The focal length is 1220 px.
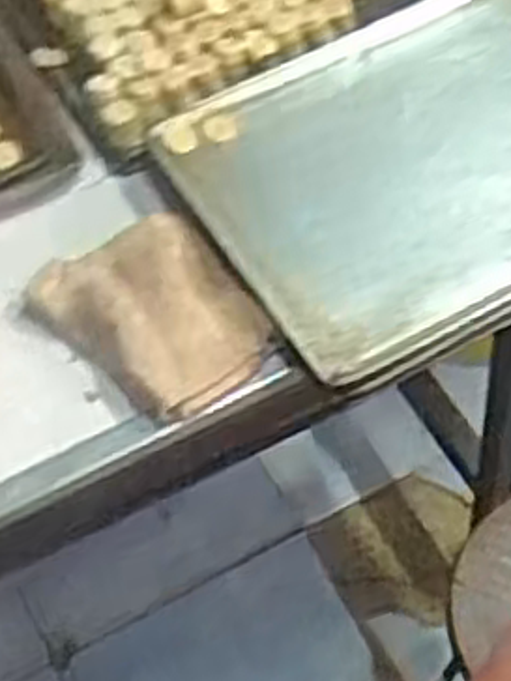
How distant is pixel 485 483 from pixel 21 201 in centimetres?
78.3

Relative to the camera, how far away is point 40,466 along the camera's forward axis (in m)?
1.019

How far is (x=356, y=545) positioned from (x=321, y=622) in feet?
0.454

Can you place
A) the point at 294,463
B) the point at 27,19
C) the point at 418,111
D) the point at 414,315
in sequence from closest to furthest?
1. the point at 414,315
2. the point at 418,111
3. the point at 27,19
4. the point at 294,463

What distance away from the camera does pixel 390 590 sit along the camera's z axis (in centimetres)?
177.8

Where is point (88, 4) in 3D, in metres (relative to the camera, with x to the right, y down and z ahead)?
(-0.168, -0.341, 1.309)

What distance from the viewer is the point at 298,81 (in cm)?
120.1

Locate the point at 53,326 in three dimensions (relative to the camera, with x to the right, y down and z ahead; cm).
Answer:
(-17.8, -1.1, 110.2)

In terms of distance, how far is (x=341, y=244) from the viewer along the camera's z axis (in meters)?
1.094

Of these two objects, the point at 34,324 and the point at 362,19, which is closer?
the point at 34,324

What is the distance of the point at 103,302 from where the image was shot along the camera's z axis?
1.083 m

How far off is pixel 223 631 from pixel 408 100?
34.80 inches

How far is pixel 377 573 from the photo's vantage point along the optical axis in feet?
5.901

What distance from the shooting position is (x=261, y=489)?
1.828m

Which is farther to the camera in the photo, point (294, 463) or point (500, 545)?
point (294, 463)

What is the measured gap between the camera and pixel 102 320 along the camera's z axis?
3.532 ft

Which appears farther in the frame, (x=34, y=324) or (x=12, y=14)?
(x=12, y=14)

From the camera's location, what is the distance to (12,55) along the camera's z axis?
127.3cm

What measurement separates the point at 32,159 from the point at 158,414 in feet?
1.038

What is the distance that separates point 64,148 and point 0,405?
27.7 cm

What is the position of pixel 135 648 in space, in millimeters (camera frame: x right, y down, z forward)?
(-173, 443, 1740)

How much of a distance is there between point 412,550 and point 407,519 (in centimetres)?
5.6

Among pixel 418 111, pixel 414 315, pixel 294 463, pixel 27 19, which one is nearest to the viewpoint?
pixel 414 315
